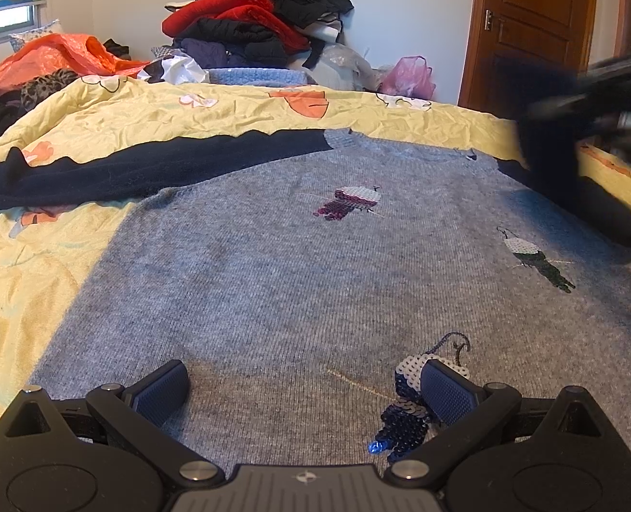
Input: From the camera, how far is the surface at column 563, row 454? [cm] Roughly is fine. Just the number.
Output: 5
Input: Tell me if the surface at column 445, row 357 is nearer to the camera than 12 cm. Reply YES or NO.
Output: NO
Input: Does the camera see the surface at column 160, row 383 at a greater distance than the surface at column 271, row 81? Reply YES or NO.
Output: NO
